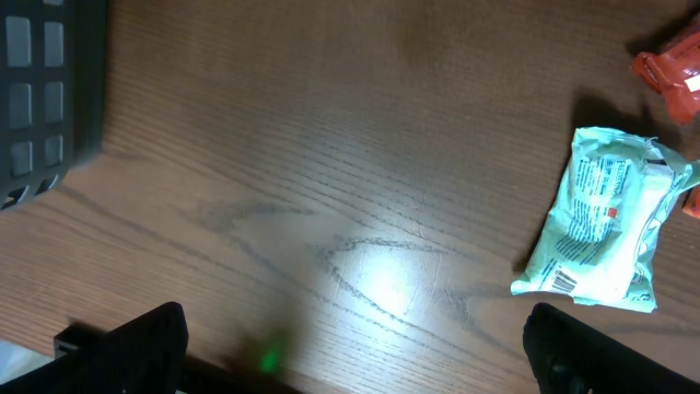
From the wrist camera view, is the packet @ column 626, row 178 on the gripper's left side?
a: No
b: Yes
a
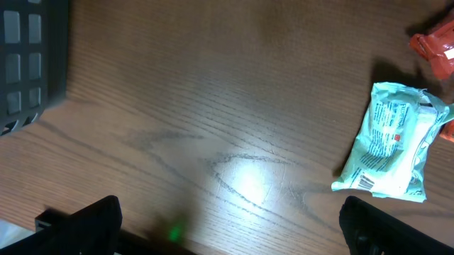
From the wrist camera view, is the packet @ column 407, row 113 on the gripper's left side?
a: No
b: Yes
a
